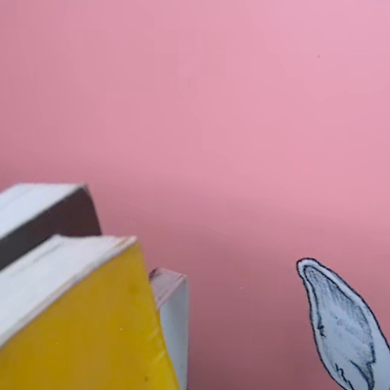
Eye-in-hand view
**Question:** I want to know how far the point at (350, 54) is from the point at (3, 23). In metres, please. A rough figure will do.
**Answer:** 0.24

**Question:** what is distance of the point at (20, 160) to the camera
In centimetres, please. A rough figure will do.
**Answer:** 41

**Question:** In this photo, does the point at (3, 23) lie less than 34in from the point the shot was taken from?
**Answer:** Yes.

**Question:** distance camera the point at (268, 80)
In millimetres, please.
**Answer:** 313

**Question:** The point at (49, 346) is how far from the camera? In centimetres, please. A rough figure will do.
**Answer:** 8

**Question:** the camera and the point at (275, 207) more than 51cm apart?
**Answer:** No.

